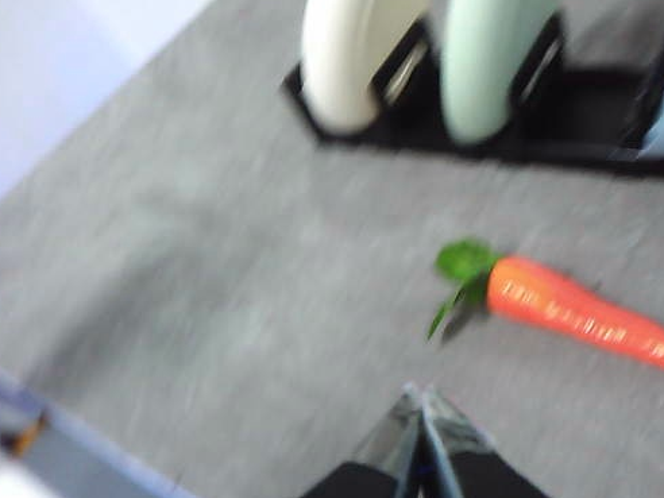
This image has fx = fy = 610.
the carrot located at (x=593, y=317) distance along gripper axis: 234mm
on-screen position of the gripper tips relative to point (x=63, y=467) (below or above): above
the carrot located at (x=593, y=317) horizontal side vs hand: right
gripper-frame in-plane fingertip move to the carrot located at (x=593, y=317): right 108mm; down 83mm
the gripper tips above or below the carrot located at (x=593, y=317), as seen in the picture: below
